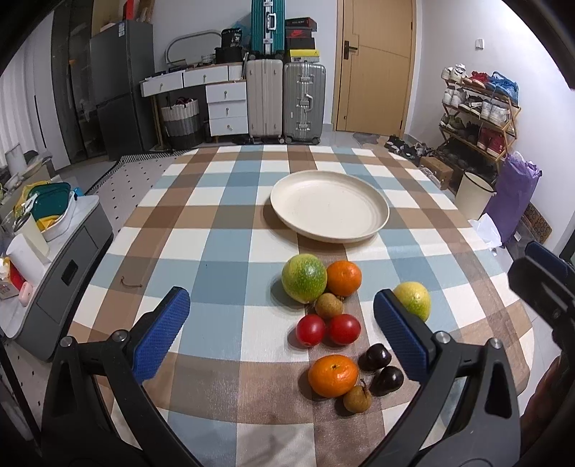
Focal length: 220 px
- The surface at (398, 314) — depth? Give it in feet. Tell me briefly.
- About 0.3 ft.
- Depth reading at the surface at (155, 305)? Give it in feet. Tell me briefly.
- I'd say 0.8 ft.
- Calculate the distance from the surface at (398, 314) to the surface at (330, 59). Give it in feet. Tell me briefly.
- The distance is about 10.3 ft.
- What's the straight distance from the surface at (262, 65) over to the surface at (251, 303)? Give it in feet. Tell me briefly.
- approx 7.1 ft
- So how far away from us is the surface at (262, 65) in this picture? Give it in feet. Tell me briefly.
- 5.6 ft, roughly.
- Estimate how far from the lens the surface at (251, 303) is. Give it in feet. Tell me briefly.
- Approximately 0.9 ft.
- How far off is the surface at (330, 59) from whoever took this picture? Give it in feet. Tell me briefly.
- Estimated at 7.4 ft.
- How far off is the surface at (189, 93) from whoever took this picture? Give it in feet. Tell me briefly.
- The camera is 6.5 ft from the surface at (189, 93).
